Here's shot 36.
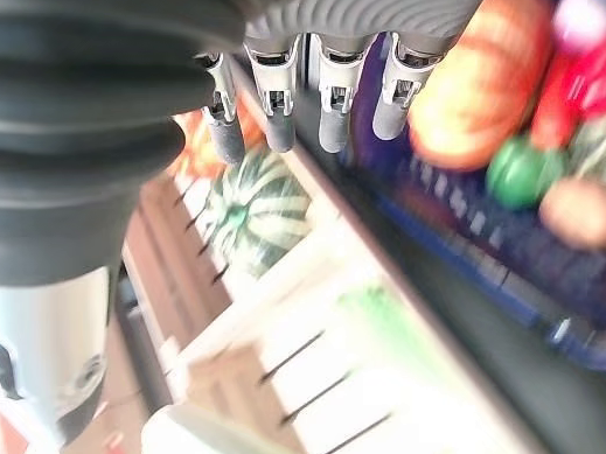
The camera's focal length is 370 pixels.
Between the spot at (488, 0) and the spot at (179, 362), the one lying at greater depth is the spot at (179, 362).
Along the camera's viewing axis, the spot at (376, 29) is nine centimetres out.
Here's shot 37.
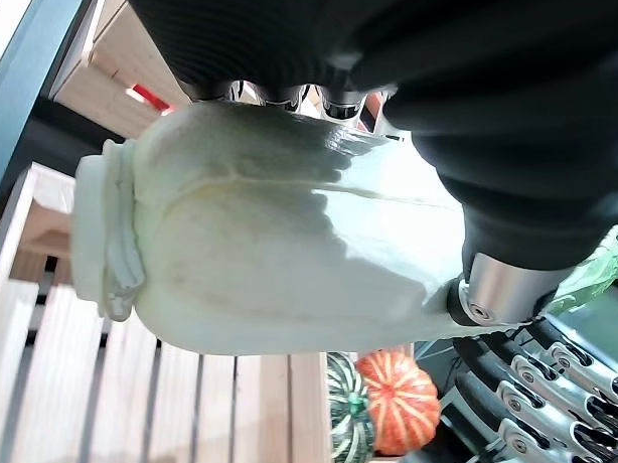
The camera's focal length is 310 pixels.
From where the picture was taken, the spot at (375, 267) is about ten centimetres away.
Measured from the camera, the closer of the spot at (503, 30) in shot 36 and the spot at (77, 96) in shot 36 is the spot at (77, 96) in shot 36.
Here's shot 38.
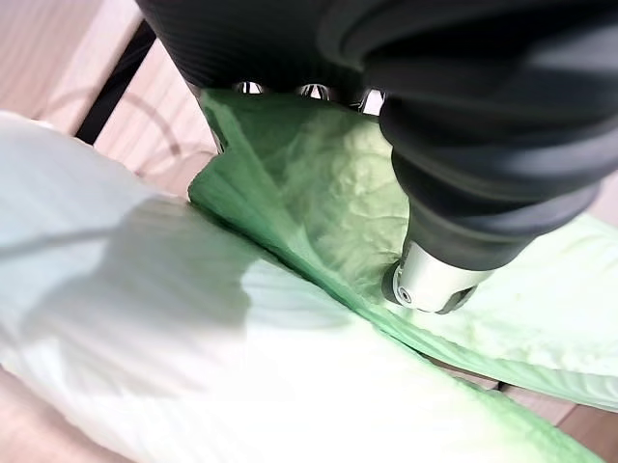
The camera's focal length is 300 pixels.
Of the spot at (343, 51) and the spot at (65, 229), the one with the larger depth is the spot at (65, 229).
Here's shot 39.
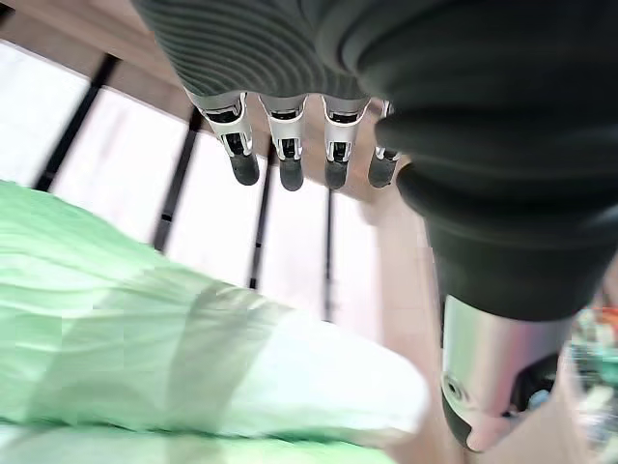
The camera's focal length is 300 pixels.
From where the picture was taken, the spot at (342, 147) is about seventeen centimetres away.
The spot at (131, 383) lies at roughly twelve centimetres from the camera.
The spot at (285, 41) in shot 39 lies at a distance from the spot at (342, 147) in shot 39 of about ten centimetres.
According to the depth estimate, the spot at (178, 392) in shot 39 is twelve centimetres from the camera.
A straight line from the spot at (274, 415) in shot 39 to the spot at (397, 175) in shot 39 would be twelve centimetres long.
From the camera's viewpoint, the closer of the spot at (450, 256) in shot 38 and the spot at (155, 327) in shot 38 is the spot at (450, 256) in shot 38.
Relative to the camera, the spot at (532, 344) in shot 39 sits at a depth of seven centimetres.
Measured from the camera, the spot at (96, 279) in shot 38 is twelve centimetres away.
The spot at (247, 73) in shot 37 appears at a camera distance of nine centimetres.
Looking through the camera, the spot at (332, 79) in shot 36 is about sixteen centimetres away.
